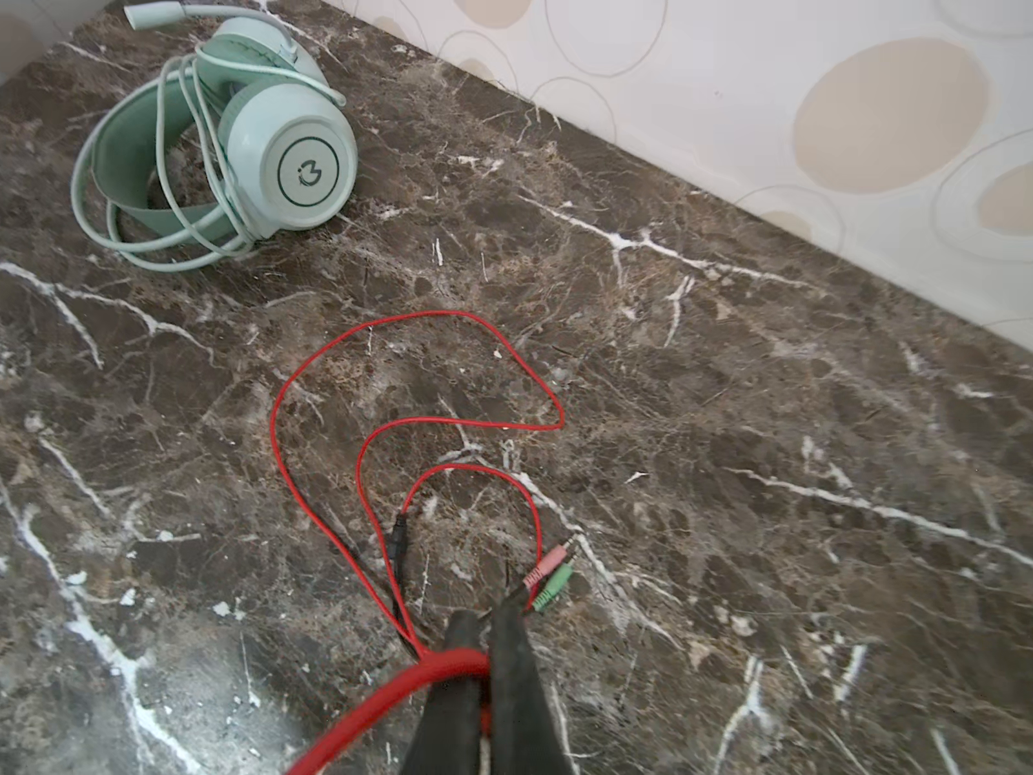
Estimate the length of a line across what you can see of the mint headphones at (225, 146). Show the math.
Physical span ≈ 20.6 cm
Edges: (110, 110), (351, 187)
Span in the image = sqrt((351 - 110)^2 + (187 - 110)^2) = 253 px
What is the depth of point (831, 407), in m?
0.341
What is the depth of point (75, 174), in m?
0.356
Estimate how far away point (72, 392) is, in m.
0.332
